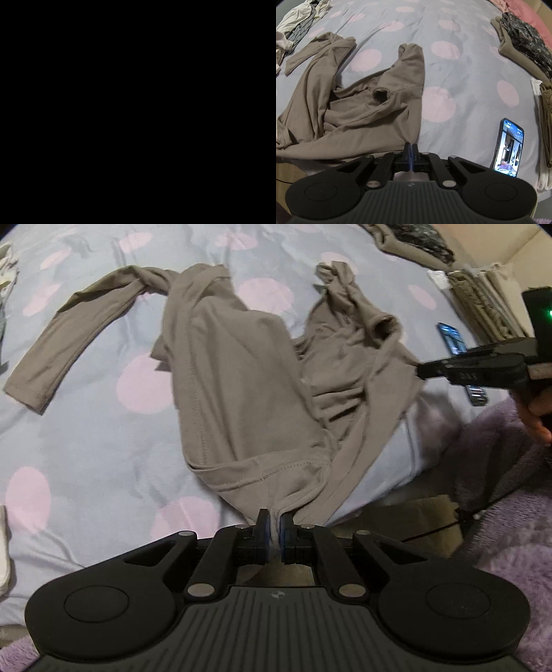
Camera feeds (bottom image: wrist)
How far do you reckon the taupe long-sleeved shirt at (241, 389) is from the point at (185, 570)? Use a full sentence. Taking depth into account, the taupe long-sleeved shirt at (241, 389) and the point at (185, 570) are 14 centimeters apart.
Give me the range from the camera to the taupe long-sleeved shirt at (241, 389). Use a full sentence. Measured from the camera, the taupe long-sleeved shirt at (241, 389) is 19 centimeters away.
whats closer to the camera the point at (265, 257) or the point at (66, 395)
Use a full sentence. Between the point at (66, 395) and the point at (265, 257), the nearer to the camera turns out to be the point at (66, 395).
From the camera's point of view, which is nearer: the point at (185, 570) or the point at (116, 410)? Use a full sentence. Between the point at (185, 570) and the point at (116, 410), the one more in the foreground is the point at (185, 570).
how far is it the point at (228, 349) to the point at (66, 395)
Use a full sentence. Between the point at (228, 349) and the point at (66, 395), the distance is 17 centimeters.
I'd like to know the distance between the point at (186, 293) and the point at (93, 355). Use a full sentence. In the real scene, the point at (186, 293) and the point at (93, 355) are separated by 12 centimeters, point to point.
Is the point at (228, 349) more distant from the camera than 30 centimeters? no
